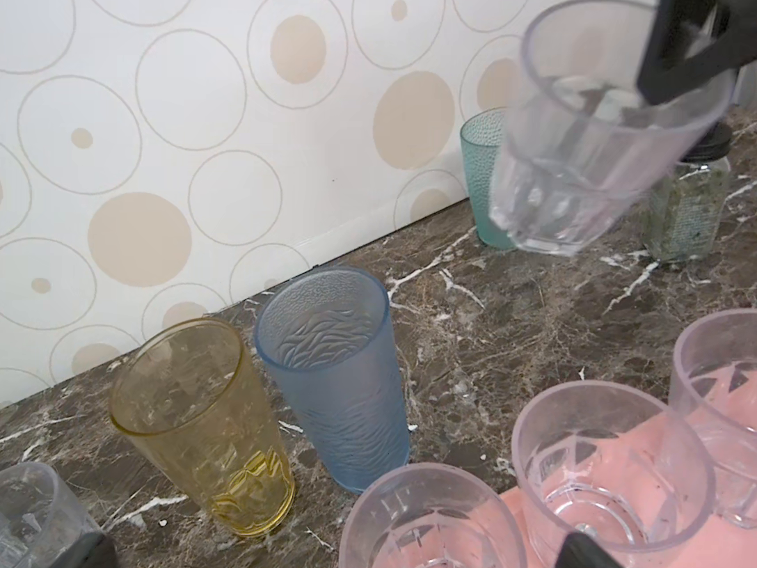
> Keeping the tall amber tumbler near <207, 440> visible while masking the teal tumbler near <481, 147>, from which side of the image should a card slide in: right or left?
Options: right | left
right
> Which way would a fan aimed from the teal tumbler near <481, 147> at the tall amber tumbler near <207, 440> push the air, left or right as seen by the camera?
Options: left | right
left
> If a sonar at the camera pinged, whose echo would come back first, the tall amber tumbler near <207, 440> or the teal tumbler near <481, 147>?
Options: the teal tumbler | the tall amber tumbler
the tall amber tumbler
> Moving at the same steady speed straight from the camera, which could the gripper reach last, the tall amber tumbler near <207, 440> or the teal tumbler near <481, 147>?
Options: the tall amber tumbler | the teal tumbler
the teal tumbler
